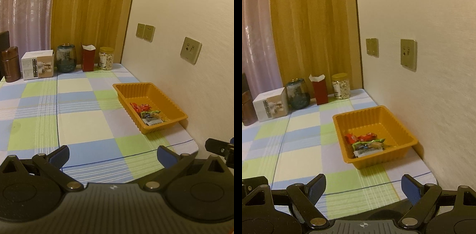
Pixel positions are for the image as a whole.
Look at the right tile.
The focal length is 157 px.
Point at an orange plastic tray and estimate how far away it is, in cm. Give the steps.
Pixel: (397, 128)
Edge pixels: (339, 143), (407, 129)
Apparent size = √((407 − 339)² + (143 − 129)²) = 69 px
True size ≈ 21.1 cm
Depth = focal length × true size ÷ apparent size = 157 × 21.1 ÷ 69 = 48.0 cm
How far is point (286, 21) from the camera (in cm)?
61.3
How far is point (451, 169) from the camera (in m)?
0.325
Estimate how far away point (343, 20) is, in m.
0.705
